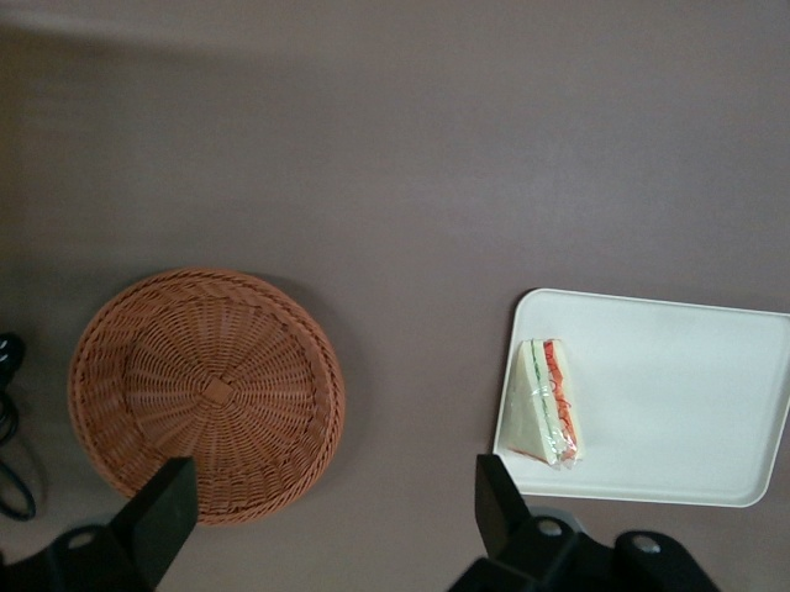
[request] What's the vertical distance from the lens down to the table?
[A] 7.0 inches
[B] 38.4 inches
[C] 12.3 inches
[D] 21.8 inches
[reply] D
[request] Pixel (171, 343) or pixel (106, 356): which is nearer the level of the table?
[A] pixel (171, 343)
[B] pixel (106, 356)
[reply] A
